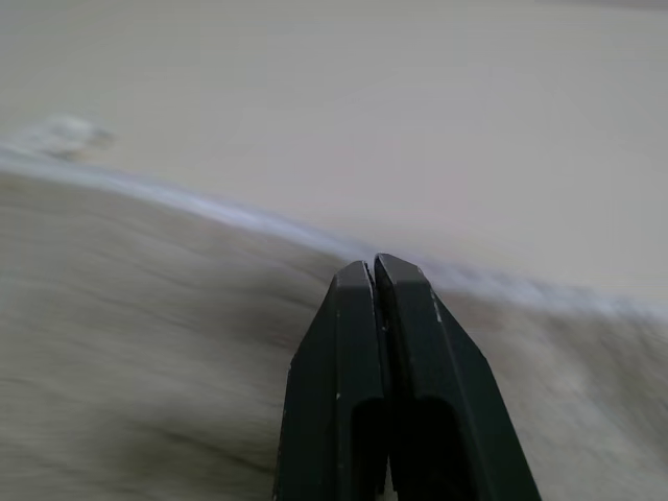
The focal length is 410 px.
Between pixel (349, 350) and pixel (248, 251), the one lying at greater depth is pixel (248, 251).
Checking pixel (597, 301) against pixel (363, 328), the one with less depth is pixel (363, 328).
Taking depth into account, pixel (248, 251) and pixel (626, 312) are 0.100 metres apart.
Seen from the camera, pixel (626, 312) lies at a depth of 0.102 metres.
